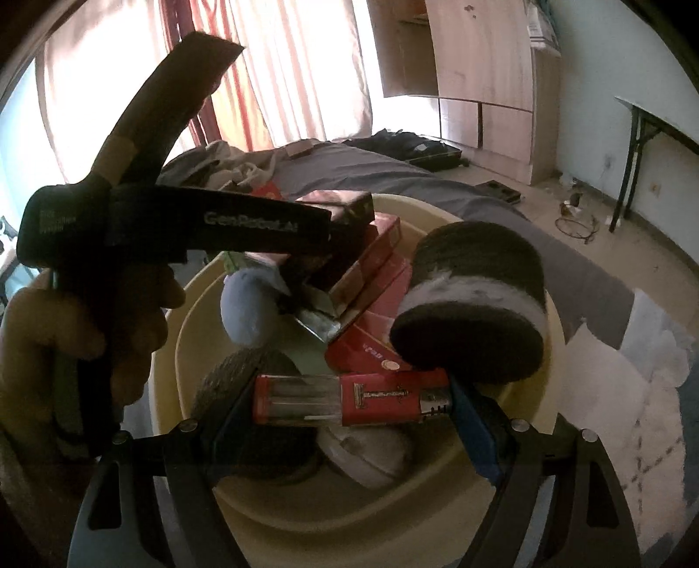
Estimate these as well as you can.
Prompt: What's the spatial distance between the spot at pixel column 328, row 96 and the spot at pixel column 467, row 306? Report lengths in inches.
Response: 93.8

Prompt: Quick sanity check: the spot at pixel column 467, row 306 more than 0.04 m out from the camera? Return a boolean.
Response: True

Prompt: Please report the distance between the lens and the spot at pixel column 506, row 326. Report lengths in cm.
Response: 8.4

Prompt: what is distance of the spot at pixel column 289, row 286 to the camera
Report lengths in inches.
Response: 6.4

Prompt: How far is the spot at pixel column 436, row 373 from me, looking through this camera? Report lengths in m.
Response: 0.107

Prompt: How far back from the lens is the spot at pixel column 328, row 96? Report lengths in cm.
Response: 176.2

